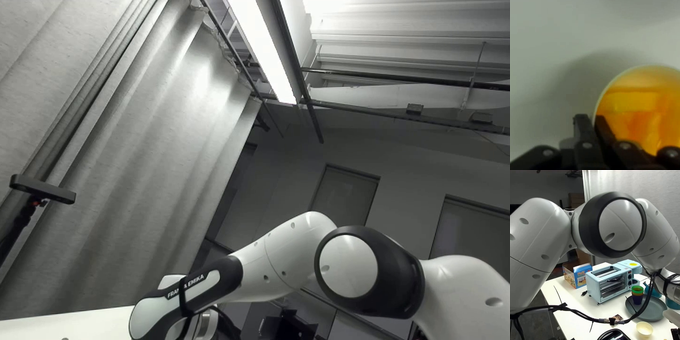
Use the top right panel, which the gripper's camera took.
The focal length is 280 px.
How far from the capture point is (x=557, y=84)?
0.20m

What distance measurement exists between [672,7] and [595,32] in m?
0.06

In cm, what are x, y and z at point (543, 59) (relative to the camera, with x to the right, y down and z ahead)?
(-3.6, -1.8, 19.7)

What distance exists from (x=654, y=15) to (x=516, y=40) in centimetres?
9.8

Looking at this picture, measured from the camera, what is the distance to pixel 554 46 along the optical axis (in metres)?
0.20

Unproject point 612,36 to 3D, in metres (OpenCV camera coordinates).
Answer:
(0.011, -0.034, 0.206)

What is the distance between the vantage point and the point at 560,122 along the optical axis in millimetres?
197

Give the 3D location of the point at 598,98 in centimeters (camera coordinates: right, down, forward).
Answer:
(0.2, 0.9, 18.3)

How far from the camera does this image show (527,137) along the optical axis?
0.19 meters

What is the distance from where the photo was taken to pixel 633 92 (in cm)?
19.3

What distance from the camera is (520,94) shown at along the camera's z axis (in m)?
0.19

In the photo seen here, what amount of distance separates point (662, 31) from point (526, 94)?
105 mm

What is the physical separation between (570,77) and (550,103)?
0.077 ft

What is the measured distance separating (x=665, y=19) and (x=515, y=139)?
13.5 cm

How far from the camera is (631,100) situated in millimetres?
193

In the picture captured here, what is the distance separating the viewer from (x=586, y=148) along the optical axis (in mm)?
126

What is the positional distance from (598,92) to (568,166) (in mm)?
88

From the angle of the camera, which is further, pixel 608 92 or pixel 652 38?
pixel 652 38

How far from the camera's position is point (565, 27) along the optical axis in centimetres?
20.1
